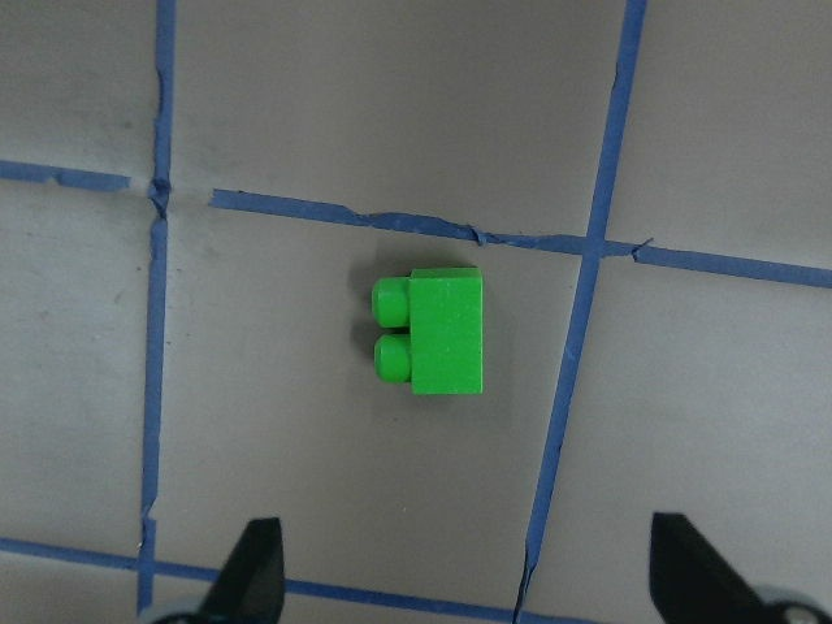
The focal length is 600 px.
how should the end effector move to reach the block, relative to itself
Give it in centimetres. Return JSON. Use signs: + is right and down and forward.
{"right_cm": -0.5, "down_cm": -4.8, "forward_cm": 15.1}
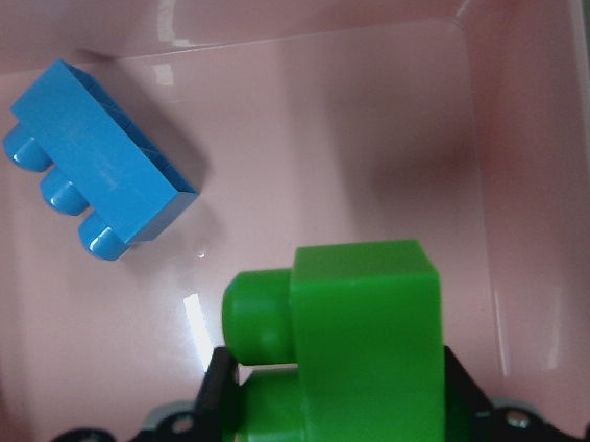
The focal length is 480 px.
how should the end effector move to reach the block seen at 108,171, relative to itself
Give it in centimetres. Return JSON. Use signs: + is right and down and forward.
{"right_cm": -10.5, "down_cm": -6.3, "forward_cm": 8.5}
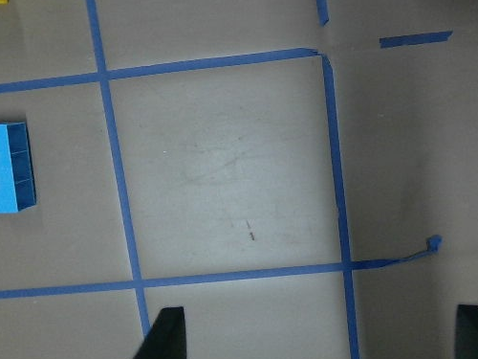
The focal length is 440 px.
how should the end effector move to reach the block seen at 6,169, relative to itself
Give it in centimetres. Return JSON. Count right and down and forward as positive.
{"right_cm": -31.2, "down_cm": -0.6, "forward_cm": 31.0}
